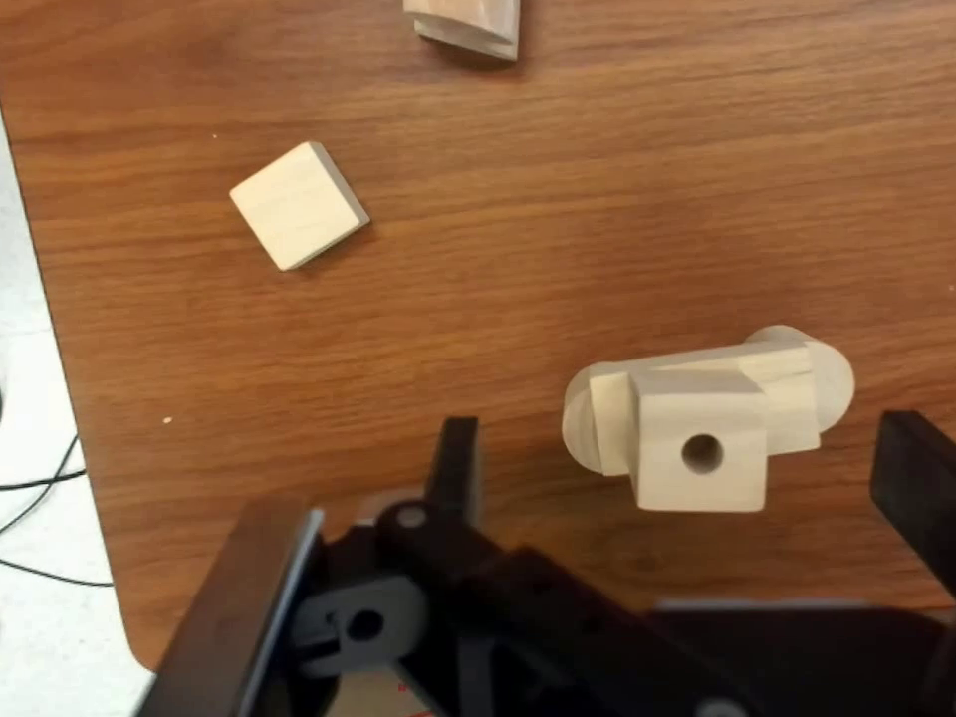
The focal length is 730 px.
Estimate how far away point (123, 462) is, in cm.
26.2
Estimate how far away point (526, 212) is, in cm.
23.8
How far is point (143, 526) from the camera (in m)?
0.267
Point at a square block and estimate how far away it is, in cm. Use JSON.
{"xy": [299, 205], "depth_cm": 22.8}
